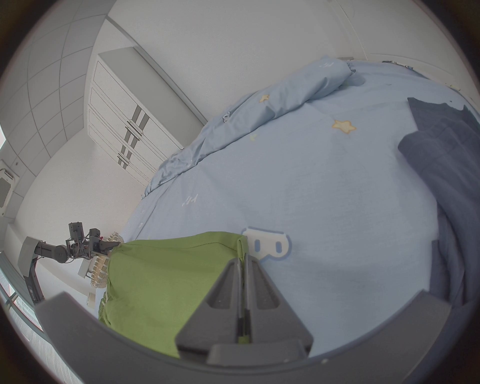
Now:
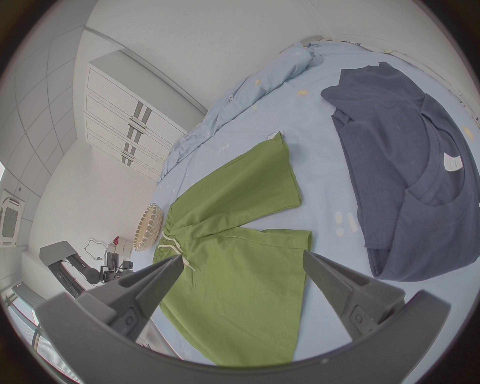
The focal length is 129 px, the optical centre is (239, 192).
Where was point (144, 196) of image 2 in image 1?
[134, 202]
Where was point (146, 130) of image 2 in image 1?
[142, 137]
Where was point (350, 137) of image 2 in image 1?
out of view
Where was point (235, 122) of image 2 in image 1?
[221, 155]
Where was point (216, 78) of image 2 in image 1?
[225, 92]
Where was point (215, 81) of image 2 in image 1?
[224, 95]
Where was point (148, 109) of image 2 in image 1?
[145, 115]
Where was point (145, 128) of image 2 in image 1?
[142, 135]
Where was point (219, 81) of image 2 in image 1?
[228, 97]
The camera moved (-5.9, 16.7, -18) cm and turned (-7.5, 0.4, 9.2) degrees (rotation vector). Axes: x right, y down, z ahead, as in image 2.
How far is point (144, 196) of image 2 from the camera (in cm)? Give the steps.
Same point in image 1: (134, 202)
Lens distortion: too large to triangulate
Depth by eye ~ 225.4 cm
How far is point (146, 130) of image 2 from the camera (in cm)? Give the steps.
Same point in image 1: (142, 137)
Lens distortion: too large to triangulate
Depth by eye ~ 127.3 cm
